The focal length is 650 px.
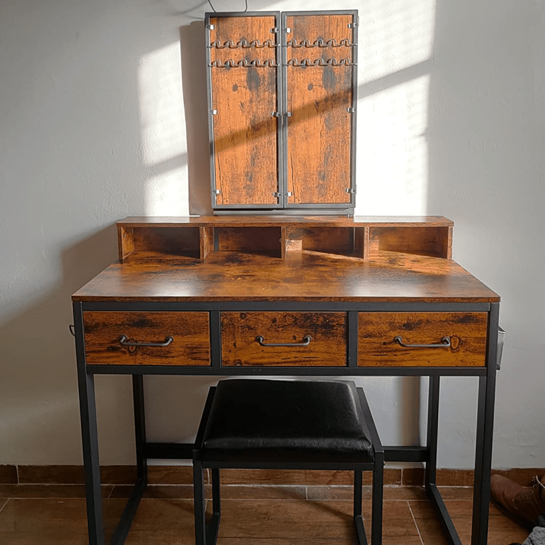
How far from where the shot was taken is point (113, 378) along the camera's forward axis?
2506 millimetres

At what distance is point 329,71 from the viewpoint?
2203 mm

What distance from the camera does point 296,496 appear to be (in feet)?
8.05

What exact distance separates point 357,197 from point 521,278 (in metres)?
0.67

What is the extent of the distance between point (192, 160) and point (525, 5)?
4.08 feet

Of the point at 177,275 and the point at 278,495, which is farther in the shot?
the point at 278,495

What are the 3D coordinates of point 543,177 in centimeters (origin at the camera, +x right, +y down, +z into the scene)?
(95, -34, 228)

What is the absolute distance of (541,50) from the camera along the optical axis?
2189 mm

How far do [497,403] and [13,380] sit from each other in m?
1.86

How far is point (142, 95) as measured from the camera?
2277mm

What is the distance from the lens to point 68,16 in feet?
7.32

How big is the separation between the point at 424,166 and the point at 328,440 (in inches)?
41.1

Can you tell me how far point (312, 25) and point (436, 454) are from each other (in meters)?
1.62

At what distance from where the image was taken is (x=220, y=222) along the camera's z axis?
2154mm

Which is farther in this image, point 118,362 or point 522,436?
point 522,436

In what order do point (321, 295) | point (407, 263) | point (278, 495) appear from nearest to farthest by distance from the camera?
point (321, 295) < point (407, 263) < point (278, 495)

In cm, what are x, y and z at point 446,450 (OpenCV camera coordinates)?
(67, 69, 252)

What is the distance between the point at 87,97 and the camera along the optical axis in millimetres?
2281

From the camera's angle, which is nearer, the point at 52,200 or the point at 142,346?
the point at 142,346

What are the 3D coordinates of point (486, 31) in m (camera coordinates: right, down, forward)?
(0.73, -0.81, 2.19)

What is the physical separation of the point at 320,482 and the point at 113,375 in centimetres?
90

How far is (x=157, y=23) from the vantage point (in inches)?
87.8

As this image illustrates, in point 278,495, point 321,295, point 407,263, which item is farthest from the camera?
point 278,495
